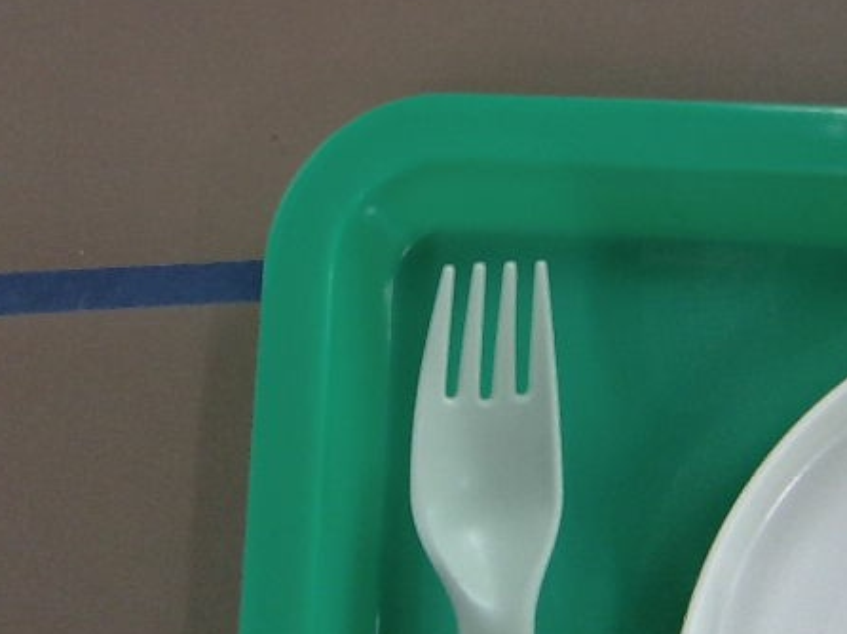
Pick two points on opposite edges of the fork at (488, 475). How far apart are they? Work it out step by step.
Physical span ≈ 2.8 cm
Endpoints: (411, 475), (561, 475)
Span in pixels = 561 - 411 = 150 px
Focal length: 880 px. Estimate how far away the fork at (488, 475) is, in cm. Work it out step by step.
Distance from the camera = focal length × physical span / span in pixels = 880 × 2.8 / 150 = 16.4 cm
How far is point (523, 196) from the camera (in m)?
0.19
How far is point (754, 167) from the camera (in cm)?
17.5
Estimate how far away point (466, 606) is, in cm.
15.1
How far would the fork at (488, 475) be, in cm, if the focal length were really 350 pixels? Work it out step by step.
Distance from the camera = focal length × physical span / span in pixels = 350 × 2.8 / 150 = 6.5 cm
